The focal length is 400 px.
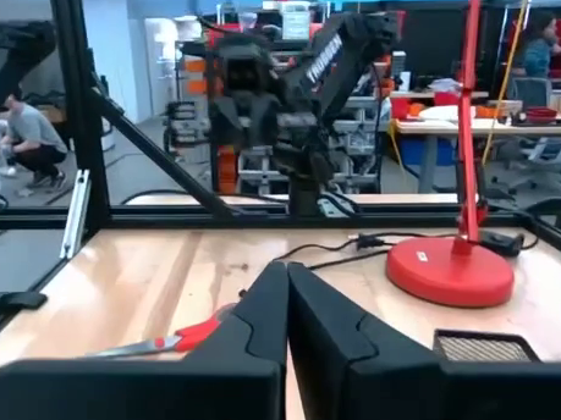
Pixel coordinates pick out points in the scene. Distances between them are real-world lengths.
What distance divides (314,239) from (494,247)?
25.0 cm

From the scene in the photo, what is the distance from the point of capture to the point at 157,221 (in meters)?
0.659

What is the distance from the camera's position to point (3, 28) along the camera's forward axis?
581 mm

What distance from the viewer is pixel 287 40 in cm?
210.9

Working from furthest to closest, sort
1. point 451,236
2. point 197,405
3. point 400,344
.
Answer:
1. point 451,236
2. point 400,344
3. point 197,405

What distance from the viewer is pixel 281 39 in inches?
83.45

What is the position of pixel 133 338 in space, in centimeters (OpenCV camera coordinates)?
(-15.2, 13.3, 39.6)

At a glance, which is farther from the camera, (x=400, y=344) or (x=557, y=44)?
(x=557, y=44)

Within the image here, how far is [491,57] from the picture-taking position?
368.1 cm

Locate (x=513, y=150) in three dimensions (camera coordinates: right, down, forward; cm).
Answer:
(193.6, -49.5, 347.4)

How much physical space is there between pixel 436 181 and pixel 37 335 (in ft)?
9.292

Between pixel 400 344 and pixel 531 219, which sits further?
pixel 531 219

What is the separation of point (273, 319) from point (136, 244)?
1.889 ft

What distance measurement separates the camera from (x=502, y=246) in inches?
22.64

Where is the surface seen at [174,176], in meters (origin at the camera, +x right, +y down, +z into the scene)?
(-0.176, -0.055, 0.638)

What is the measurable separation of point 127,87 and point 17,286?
342.3 cm

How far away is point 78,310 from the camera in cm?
43.7

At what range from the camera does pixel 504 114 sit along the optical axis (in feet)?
7.767

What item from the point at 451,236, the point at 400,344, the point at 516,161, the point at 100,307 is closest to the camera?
the point at 400,344

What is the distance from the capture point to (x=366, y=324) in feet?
0.233

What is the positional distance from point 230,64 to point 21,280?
2.089 m

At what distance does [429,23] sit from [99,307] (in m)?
4.295

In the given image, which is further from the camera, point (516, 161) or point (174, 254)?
point (516, 161)
